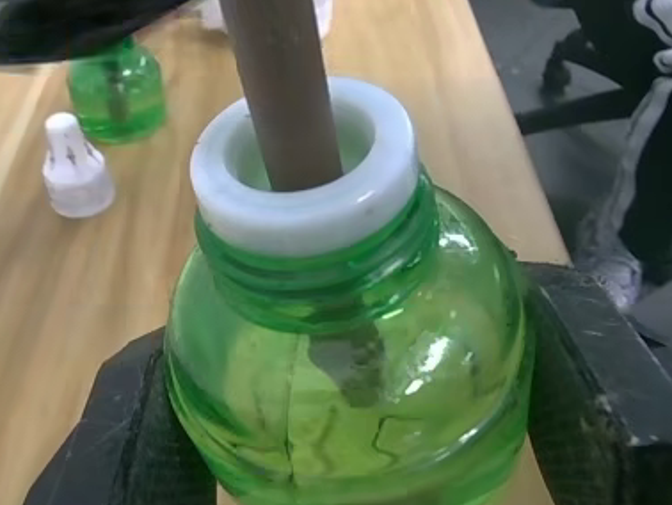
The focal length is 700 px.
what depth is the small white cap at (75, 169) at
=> Approximately 298 mm.
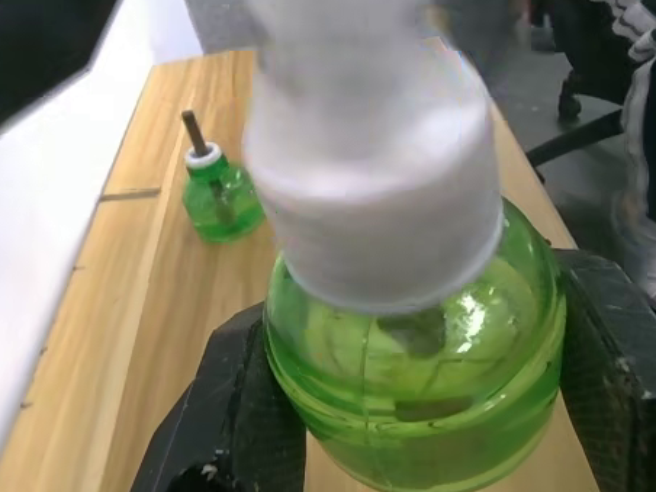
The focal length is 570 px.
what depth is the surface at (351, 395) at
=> Approximately 71 mm.
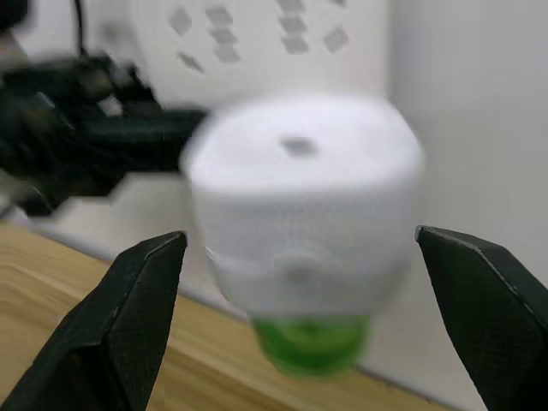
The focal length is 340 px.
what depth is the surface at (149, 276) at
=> Approximately 75 mm.
